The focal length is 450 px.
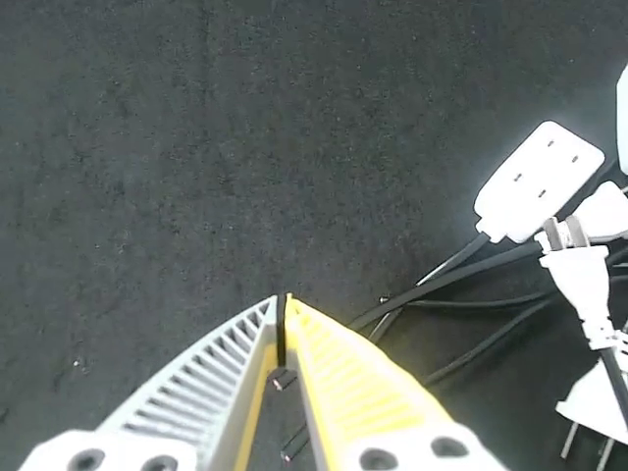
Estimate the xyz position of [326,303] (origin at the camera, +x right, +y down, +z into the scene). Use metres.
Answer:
(0.010, 0.034, 0.203)

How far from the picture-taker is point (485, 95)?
215 millimetres

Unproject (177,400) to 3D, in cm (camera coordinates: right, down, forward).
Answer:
(-2.4, 3.3, 8.7)

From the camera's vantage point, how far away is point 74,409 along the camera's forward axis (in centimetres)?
21.3

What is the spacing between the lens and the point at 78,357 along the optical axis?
21.9 cm

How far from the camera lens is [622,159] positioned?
0.191m

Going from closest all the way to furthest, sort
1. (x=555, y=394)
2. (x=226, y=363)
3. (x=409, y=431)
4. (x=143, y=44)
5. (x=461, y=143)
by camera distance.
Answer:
1. (x=409, y=431)
2. (x=226, y=363)
3. (x=555, y=394)
4. (x=461, y=143)
5. (x=143, y=44)

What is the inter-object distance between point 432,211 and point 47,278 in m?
0.197

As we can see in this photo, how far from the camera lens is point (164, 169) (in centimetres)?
23.7

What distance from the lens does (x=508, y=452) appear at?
17.5 centimetres

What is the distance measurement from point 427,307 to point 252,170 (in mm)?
107

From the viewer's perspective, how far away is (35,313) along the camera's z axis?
229 mm

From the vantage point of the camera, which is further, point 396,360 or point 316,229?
point 316,229

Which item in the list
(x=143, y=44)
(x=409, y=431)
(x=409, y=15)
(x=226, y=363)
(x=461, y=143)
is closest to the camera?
(x=409, y=431)

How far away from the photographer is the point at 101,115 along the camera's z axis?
0.253 metres

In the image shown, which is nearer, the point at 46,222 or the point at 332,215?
the point at 332,215

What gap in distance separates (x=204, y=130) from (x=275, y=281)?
0.092 meters

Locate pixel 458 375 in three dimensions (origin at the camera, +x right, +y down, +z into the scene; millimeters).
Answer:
(64, 60, 185)

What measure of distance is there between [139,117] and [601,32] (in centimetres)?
23.8

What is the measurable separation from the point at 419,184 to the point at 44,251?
196mm

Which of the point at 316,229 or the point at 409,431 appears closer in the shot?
the point at 409,431

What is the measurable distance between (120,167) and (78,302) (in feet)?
0.242

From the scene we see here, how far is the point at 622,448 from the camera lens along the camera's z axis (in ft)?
0.554
